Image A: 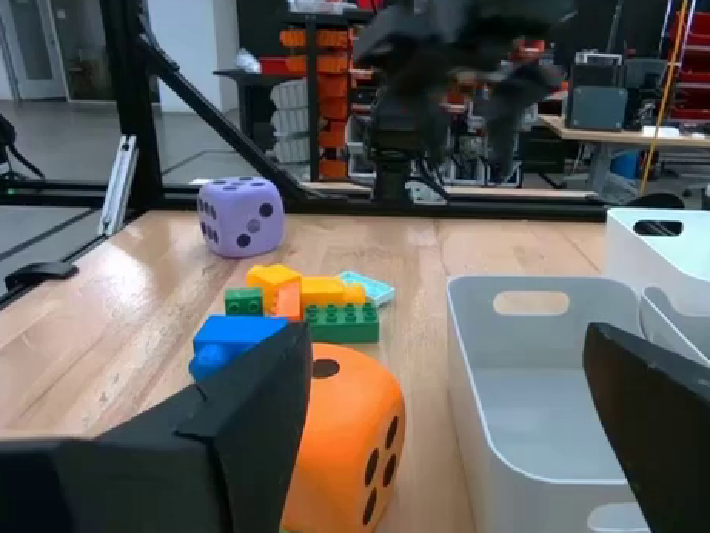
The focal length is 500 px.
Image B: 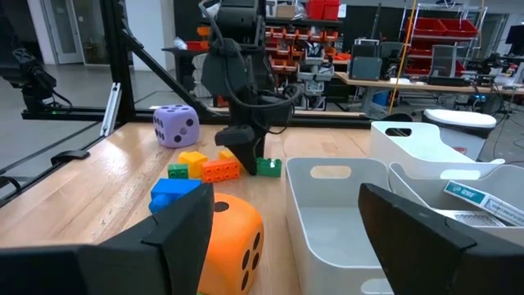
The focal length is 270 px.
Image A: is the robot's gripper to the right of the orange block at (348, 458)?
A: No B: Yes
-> B
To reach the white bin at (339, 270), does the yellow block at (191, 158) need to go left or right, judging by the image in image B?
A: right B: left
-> A
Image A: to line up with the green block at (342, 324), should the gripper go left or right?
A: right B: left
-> B
